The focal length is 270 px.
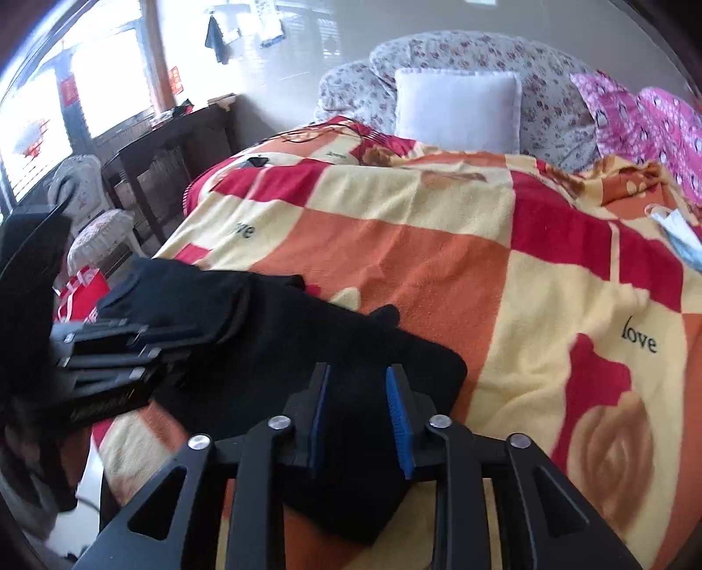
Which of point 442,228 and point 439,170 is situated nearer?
point 442,228

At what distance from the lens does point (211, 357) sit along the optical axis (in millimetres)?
166

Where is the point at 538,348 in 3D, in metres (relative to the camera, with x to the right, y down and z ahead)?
(0.135, 0.035, 0.165)

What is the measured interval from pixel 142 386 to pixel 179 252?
12.75 inches

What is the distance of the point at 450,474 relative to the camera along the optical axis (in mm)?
53

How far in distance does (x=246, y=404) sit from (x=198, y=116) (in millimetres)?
1856

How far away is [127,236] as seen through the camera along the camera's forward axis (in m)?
1.177

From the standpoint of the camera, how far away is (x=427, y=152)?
1.940ft

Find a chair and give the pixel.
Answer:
(88,205)

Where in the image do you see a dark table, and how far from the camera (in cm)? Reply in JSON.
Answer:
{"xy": [170, 135], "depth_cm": 109.1}

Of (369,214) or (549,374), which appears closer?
(549,374)

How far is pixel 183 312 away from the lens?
0.222 meters

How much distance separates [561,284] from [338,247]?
0.739ft

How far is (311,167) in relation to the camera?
33.7cm

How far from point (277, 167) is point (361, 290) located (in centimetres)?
27.4

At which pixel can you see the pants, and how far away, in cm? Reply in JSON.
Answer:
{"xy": [285, 350], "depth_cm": 16.2}

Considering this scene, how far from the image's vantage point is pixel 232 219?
1.190ft

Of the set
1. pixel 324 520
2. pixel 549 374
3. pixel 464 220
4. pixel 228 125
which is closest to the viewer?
pixel 324 520

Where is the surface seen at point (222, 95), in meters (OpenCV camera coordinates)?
(-0.943, -1.456, 1.319)

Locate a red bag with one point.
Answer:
(81, 289)

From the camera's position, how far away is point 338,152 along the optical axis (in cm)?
63.1
